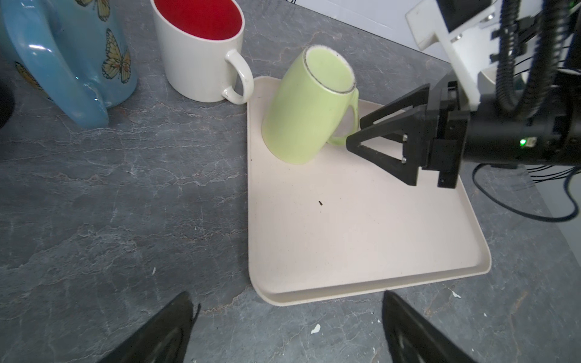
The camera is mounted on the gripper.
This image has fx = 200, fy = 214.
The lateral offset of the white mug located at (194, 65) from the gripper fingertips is 9 centimeters left.
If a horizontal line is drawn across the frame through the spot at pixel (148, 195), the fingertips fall below it.
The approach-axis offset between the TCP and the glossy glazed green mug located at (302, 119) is 15 centimeters.
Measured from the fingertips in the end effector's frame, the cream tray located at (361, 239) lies 9 centimeters right, 9 centimeters down and 14 centimeters forward.
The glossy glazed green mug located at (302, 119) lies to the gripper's right.
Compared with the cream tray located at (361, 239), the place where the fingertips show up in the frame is lower.
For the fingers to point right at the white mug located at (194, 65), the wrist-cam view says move up.
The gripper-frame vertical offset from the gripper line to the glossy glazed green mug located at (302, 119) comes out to 5 centimeters up.
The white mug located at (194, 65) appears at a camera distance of 20 centimeters.
